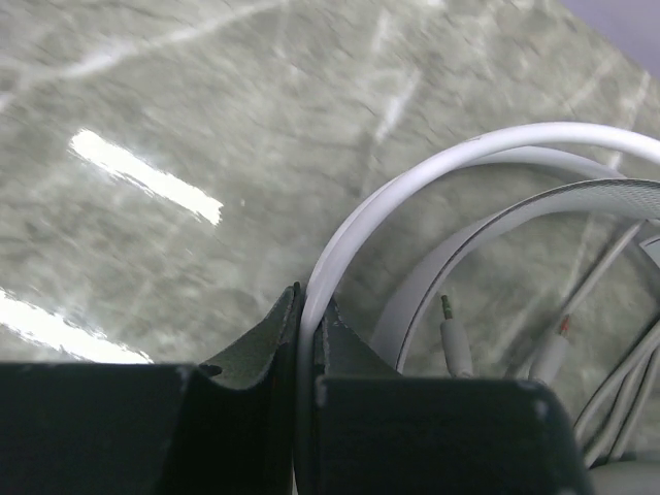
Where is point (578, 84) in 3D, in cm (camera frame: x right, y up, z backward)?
(10.6, 7.0, -16.9)

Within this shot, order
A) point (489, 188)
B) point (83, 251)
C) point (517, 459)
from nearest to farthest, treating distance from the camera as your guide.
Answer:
1. point (517, 459)
2. point (83, 251)
3. point (489, 188)

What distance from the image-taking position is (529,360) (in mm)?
174

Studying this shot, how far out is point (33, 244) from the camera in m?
0.138

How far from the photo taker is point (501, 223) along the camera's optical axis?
148 mm

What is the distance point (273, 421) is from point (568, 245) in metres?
0.158

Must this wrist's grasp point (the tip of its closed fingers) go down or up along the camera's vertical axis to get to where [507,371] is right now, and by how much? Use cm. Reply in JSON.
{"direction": "down", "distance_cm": 3.5}

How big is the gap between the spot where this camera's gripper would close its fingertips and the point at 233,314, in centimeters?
3.0

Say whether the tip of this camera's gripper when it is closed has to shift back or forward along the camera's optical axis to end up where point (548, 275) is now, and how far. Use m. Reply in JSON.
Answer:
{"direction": "forward", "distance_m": 0.023}

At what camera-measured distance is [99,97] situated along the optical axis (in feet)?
0.456

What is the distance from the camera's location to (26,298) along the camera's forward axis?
139 mm

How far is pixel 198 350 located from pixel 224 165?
0.069m

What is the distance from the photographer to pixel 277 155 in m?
0.150

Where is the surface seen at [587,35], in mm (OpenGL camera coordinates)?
(109, 91, -169)

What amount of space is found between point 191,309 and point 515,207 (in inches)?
4.86

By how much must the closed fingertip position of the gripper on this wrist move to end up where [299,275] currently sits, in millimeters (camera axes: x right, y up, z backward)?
(-5, 8, -5)

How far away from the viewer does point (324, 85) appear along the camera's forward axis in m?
0.151

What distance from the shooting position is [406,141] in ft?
0.519

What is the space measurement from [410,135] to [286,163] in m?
0.050

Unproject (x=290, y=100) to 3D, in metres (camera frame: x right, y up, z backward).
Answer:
(-0.014, 0.056, -0.150)

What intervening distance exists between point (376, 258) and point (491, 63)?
3.62 inches

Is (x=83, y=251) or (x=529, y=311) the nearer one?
(x=83, y=251)

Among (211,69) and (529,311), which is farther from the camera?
(529,311)

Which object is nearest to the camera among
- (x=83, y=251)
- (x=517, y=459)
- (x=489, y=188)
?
(x=517, y=459)

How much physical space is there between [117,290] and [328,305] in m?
0.080

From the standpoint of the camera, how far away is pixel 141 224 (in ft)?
0.472

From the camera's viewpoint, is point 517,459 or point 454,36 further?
point 454,36
